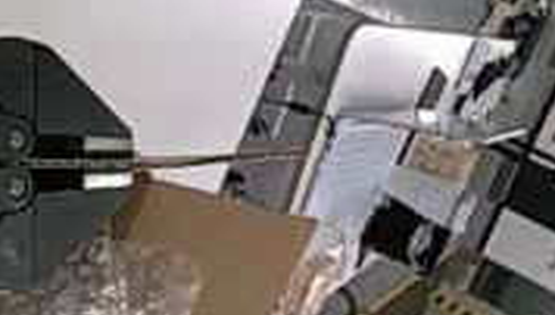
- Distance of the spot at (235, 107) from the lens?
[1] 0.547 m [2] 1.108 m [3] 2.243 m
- 1
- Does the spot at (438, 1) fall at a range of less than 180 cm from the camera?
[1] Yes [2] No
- 2
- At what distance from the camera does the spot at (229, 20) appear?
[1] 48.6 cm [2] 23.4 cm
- 1
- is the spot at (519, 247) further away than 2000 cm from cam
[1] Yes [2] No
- 2
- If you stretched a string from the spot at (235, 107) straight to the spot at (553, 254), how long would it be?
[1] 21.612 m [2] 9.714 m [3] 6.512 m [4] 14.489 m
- 2
